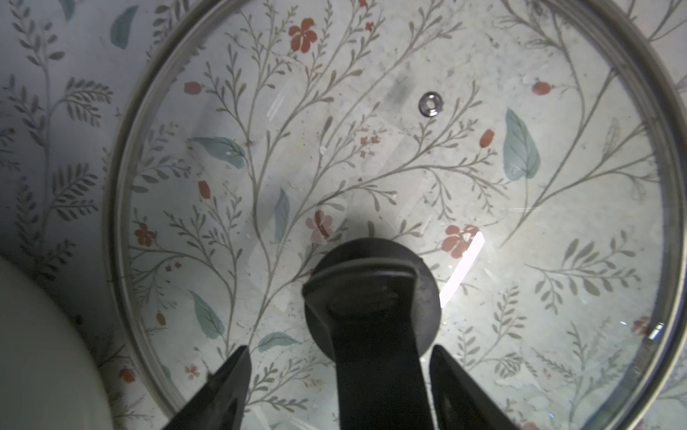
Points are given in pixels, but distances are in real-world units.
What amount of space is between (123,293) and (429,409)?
0.183 m

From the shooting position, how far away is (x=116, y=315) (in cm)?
15.7

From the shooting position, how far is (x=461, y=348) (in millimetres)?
142

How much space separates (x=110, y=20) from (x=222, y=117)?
75 mm

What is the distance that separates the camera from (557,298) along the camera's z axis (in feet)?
0.436

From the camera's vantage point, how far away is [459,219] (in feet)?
0.430

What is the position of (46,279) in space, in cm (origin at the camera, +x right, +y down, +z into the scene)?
(-19.4, 3.9, 15.8)

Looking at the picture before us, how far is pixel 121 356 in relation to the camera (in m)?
0.163

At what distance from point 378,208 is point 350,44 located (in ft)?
0.254

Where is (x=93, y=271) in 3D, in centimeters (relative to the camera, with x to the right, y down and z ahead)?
(-15.9, 3.3, 15.4)

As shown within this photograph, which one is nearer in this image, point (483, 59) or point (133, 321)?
point (483, 59)

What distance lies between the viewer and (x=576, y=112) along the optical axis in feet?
0.391

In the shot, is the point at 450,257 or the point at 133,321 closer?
the point at 450,257

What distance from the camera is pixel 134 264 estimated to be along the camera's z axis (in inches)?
5.94

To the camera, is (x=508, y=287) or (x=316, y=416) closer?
(x=508, y=287)

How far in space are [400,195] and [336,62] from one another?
0.071 metres

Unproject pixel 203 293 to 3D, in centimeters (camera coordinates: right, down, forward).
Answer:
(-8.6, 4.5, 15.0)

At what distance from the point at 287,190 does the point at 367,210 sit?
4.5 cm

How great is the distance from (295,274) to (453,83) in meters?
0.125

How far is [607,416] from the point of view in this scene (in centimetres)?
14.1

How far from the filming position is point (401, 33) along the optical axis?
120mm
